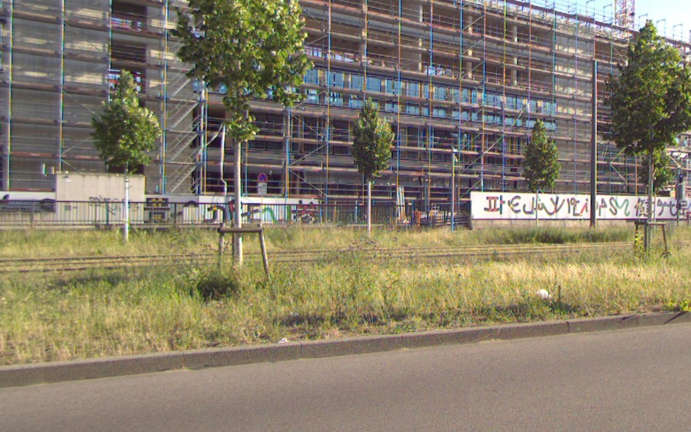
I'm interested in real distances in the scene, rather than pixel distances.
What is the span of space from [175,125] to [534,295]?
3949 centimetres

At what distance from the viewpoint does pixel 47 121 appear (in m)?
40.9

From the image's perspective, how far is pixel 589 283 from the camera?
891 cm

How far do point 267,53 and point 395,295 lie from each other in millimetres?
3855

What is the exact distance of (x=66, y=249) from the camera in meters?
18.7

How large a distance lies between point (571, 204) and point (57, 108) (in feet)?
129

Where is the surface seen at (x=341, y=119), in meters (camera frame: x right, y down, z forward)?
(-0.18, -7.73, 51.20)

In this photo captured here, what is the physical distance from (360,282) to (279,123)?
128 feet

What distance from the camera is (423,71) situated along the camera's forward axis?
50583 mm

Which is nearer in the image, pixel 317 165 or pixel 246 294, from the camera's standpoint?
pixel 246 294

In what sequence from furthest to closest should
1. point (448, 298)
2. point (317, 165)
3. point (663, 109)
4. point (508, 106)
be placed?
point (508, 106), point (317, 165), point (663, 109), point (448, 298)

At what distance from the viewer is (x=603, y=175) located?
6257 centimetres

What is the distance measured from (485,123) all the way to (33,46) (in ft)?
117

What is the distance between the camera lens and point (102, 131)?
23039mm

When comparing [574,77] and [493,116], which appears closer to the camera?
[493,116]

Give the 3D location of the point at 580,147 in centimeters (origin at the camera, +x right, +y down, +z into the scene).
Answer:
(2454, -687, 6110)

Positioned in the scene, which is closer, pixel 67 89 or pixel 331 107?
pixel 67 89

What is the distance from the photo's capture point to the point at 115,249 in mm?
19209

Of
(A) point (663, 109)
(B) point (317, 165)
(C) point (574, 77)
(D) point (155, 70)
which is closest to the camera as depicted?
(A) point (663, 109)

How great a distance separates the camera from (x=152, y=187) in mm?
41938

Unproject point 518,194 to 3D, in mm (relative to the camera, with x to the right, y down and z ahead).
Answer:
(14172, -1677, 48712)

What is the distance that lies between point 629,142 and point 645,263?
4.14m

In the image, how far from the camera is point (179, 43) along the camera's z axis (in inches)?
383
